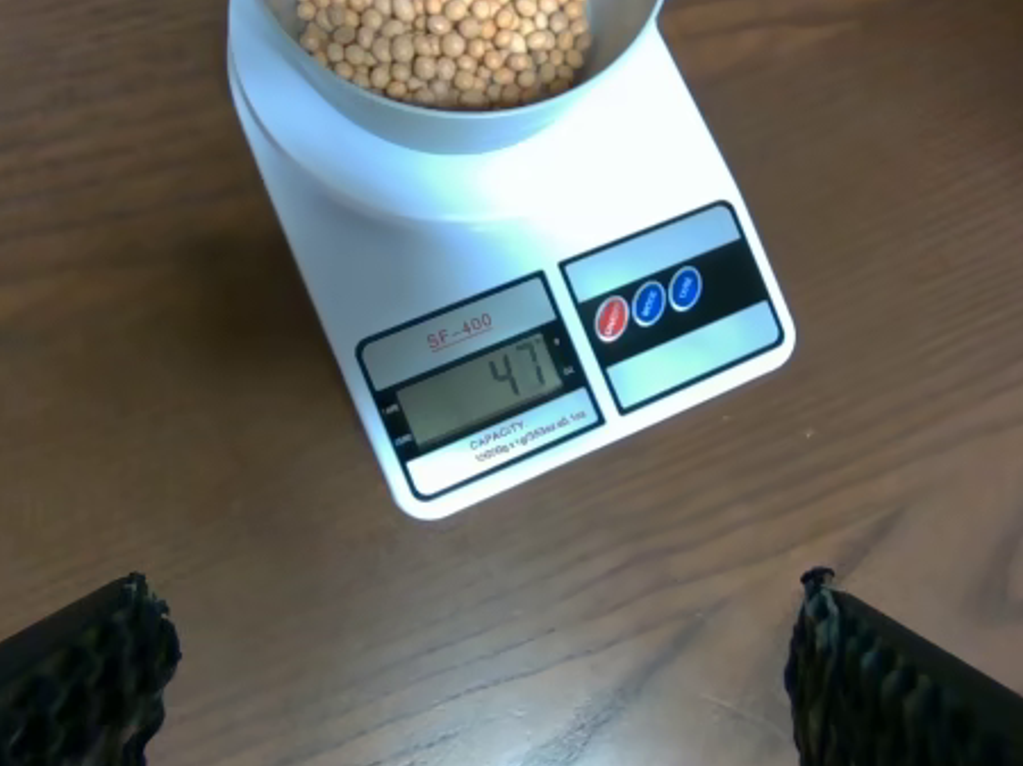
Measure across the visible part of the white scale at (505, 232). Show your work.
True size ≈ 15.1 cm
Opposite edges: (295, 255), (701, 117)
Size in the image = √((701 − 295)² + (255 − 117)²) = 429 px
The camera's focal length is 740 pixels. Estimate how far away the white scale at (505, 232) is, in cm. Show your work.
Distance = focal length × true size / size in the image = 740 × 15.1 / 429 = 26.0 cm
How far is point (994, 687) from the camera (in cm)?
6.9
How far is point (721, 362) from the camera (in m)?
0.26
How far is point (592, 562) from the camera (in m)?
0.25
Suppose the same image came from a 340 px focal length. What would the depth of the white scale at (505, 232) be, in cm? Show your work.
Distance = focal length × true size / size in the image = 340 × 15.1 / 429 = 12.0 cm
